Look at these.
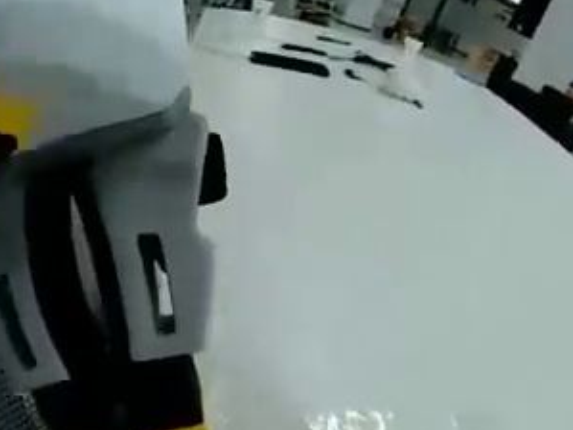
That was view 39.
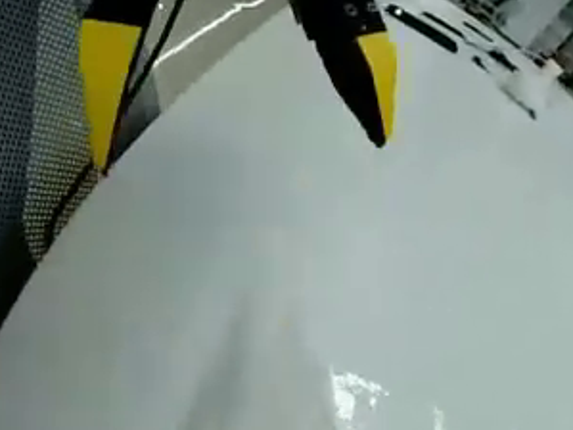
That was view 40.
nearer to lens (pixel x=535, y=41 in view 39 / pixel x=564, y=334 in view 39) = Pixel x=564, y=334 in view 39.
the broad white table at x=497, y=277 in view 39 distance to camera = 37.6 cm.
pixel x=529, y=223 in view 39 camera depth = 51.2 cm.
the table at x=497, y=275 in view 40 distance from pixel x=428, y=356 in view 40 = 12.9 cm.
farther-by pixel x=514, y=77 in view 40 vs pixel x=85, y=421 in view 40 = 57.2 cm.
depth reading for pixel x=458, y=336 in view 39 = 29.4 cm.
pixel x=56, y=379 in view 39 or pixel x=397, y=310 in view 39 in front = Pixel x=56, y=379 in view 39.
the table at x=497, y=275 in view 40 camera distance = 31.1 cm.
